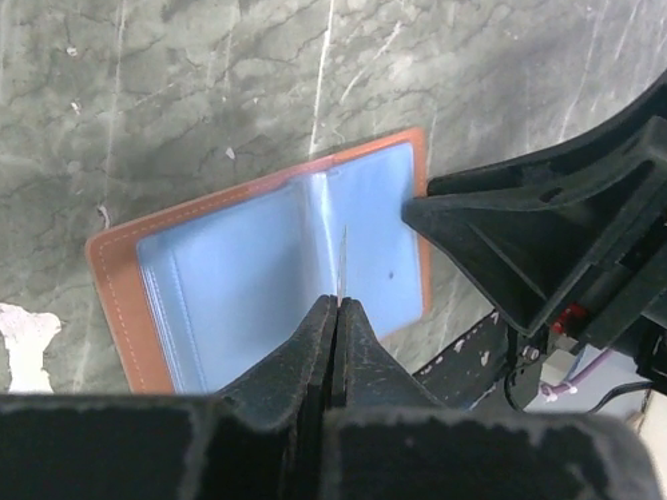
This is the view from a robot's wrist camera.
Looking at the spot at (x=614, y=139) and the spot at (x=191, y=419), what sits nearer the lens is the spot at (x=191, y=419).
A straight line from the spot at (x=584, y=381) to the spot at (x=145, y=115) would be 49.8 cm long.
The distance from the spot at (x=191, y=419) to the spot at (x=151, y=120) is 15.1 cm.
Checking the spot at (x=608, y=447) against the spot at (x=145, y=115), the farther from the camera turns out to be the spot at (x=145, y=115).
Along the camera's viewing axis, the spot at (x=151, y=120) is 16.8 cm out.
The range from the camera to the spot at (x=538, y=103) is 31.7 cm.
The spot at (x=584, y=381) has a depth from the camera of 51.3 cm.
The distance separating the spot at (x=614, y=139) and the spot at (x=608, y=447) is roughly 19.6 cm.
